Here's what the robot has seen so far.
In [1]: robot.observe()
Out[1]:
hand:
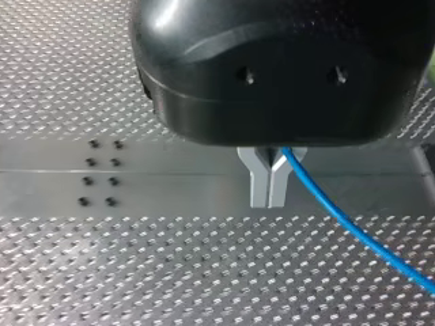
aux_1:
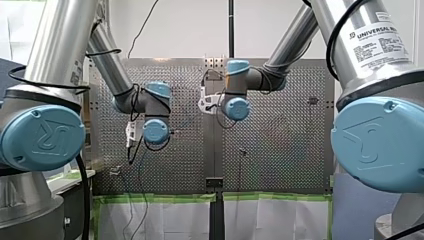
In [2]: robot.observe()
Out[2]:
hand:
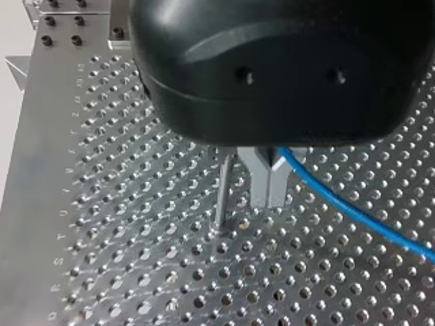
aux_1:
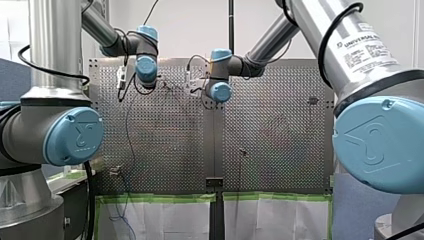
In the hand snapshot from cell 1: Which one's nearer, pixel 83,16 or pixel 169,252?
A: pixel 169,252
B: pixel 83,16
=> A: pixel 169,252
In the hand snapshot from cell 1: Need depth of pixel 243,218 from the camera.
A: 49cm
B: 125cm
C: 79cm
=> A: 49cm
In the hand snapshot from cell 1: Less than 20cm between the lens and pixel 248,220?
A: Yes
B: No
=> B: No
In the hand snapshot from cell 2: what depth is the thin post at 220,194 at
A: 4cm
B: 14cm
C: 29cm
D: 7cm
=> C: 29cm
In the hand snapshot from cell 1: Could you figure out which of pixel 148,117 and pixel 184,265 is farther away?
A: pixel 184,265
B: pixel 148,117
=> B: pixel 148,117
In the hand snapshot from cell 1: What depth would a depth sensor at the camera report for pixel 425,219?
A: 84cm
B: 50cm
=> B: 50cm
